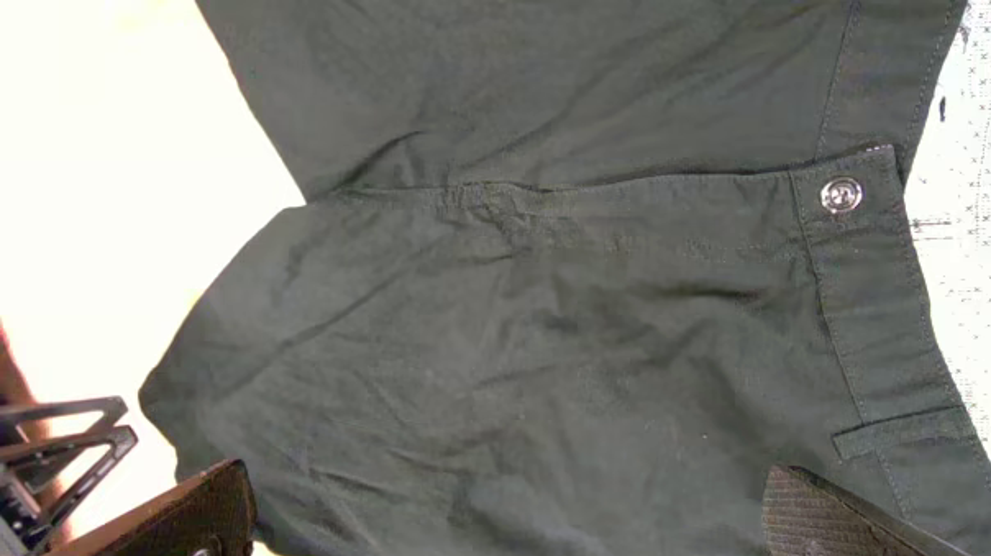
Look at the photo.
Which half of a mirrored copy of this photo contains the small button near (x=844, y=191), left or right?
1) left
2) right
1
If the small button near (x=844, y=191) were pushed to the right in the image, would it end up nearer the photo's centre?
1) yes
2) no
2
